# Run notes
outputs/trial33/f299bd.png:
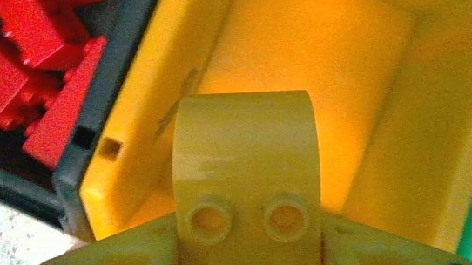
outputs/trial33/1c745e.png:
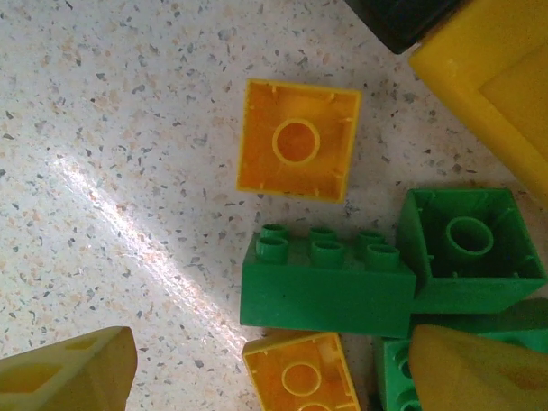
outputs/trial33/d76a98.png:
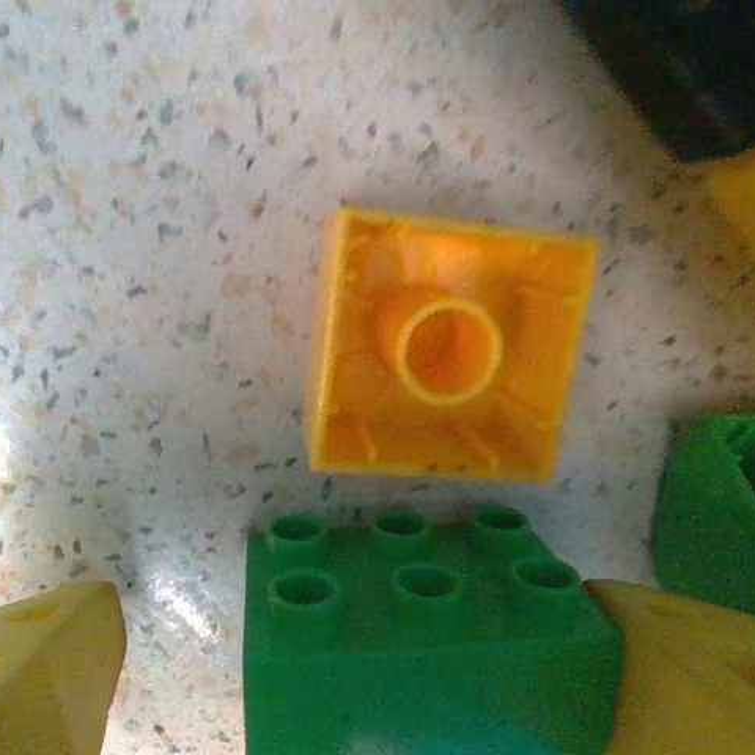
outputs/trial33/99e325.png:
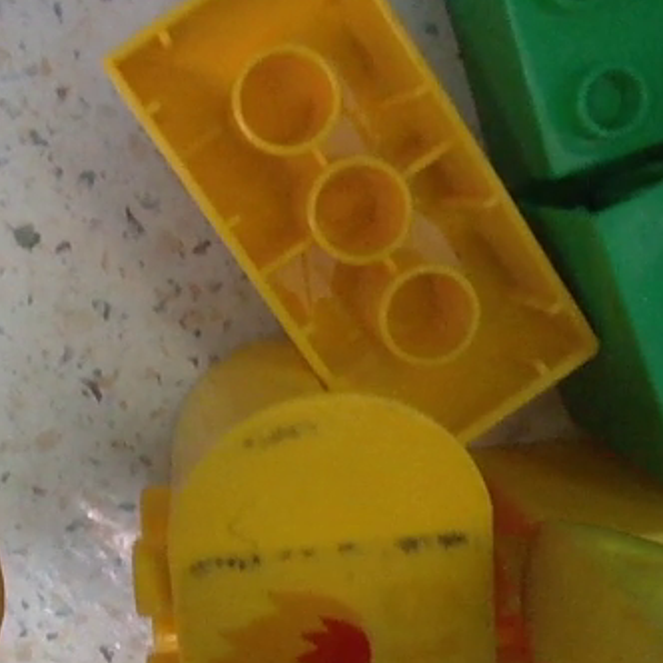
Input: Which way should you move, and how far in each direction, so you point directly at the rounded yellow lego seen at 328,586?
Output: right 8 mm and down 0 mm
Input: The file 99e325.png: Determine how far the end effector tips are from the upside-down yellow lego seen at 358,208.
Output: approx. 44 mm
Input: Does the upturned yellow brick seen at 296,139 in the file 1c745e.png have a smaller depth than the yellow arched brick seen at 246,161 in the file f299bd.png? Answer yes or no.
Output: no
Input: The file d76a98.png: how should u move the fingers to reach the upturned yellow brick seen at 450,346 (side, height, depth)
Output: right 13 mm, up 40 mm and forward 8 mm
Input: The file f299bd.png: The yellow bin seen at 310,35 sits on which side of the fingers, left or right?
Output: right
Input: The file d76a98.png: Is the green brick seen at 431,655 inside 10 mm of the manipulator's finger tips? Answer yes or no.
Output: no
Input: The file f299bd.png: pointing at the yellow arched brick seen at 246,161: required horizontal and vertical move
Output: left 2 mm and up 29 mm
